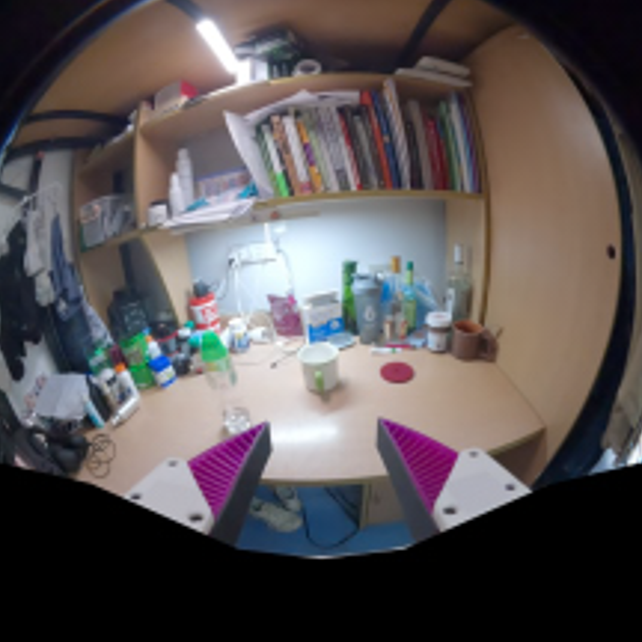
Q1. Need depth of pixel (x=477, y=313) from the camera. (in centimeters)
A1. 71.1 cm

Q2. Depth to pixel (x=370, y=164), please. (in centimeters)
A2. 57.4 cm

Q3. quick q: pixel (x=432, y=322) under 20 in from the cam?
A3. no

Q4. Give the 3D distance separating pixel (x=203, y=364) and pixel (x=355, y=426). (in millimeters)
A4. 328 mm

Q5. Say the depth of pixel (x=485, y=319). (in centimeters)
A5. 69.0 cm

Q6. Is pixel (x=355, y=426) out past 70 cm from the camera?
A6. no

